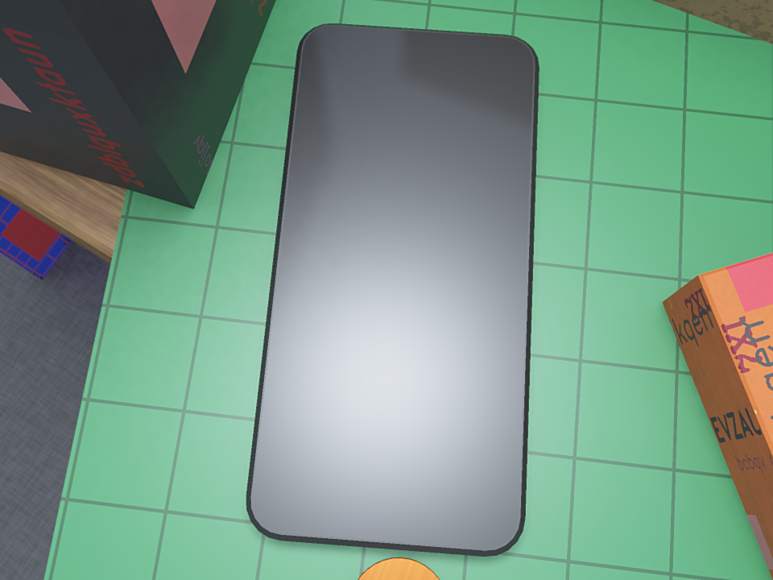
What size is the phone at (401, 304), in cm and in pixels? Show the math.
Real size ≈ 14.3 cm
Opposite edges: (382, 547), (423, 29)
Size in the image = √((423 - 382)² + (547 - 29)²) = 520 px
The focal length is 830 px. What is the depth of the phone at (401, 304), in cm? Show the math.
Depth = focal length × real size / size in the image = 830 × 14.3 / 520 = 22.8 cm
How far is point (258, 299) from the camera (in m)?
0.227
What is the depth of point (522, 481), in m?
0.207
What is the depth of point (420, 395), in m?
0.212
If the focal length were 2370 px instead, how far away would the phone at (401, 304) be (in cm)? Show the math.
Depth = focal length × real size / size in the image = 2370 × 14.3 / 520 = 65.2 cm
